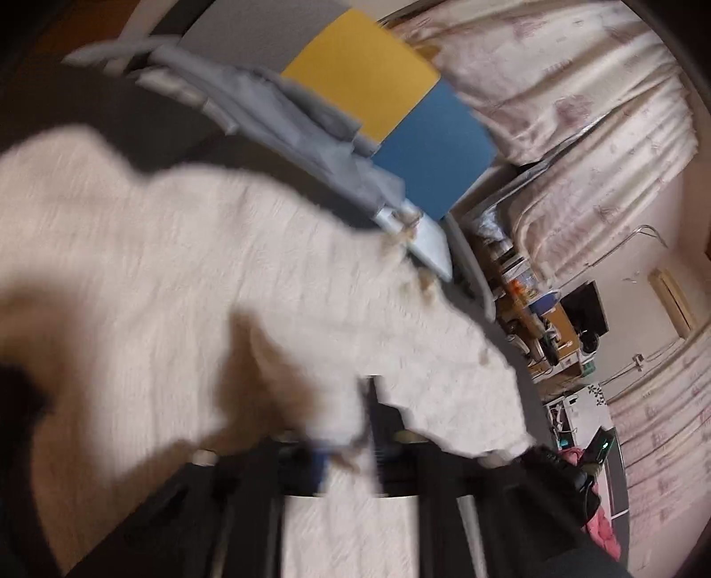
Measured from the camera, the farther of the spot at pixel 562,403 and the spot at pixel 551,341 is the spot at pixel 562,403.
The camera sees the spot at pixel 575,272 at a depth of 1.32 meters.
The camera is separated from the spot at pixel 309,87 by 0.54 meters.
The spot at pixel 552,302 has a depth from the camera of 1.63 meters.
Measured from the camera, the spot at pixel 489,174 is 1.08 meters away.
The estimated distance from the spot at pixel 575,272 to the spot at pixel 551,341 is 0.50 meters.
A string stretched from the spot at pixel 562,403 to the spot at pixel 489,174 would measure 2.30 meters.
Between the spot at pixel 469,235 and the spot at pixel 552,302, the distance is 1.02 meters.
